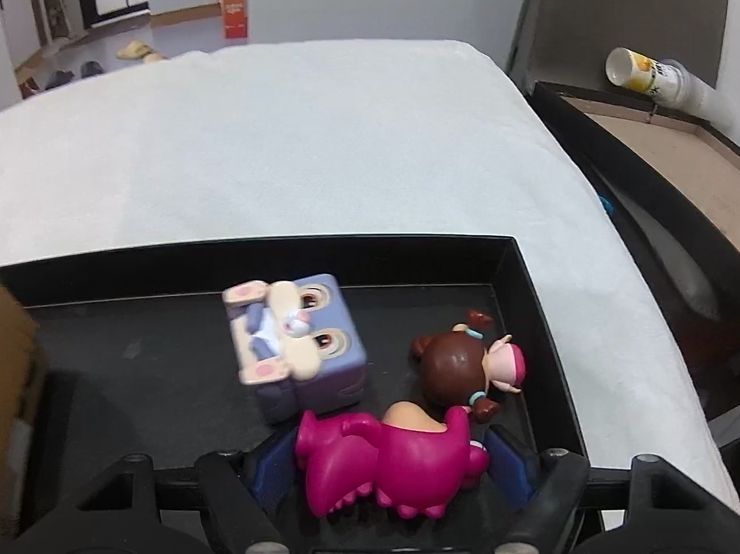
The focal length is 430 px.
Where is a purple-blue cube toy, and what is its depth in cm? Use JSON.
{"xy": [300, 353], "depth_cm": 14.5}
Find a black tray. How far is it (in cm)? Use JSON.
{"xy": [132, 333], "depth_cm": 18.3}
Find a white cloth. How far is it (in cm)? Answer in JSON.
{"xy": [354, 136], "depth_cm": 29.5}
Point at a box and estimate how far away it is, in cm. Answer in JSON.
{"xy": [234, 7], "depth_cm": 138.9}
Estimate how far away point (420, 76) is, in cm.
36.9
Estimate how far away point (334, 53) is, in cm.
39.5
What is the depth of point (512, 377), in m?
0.167
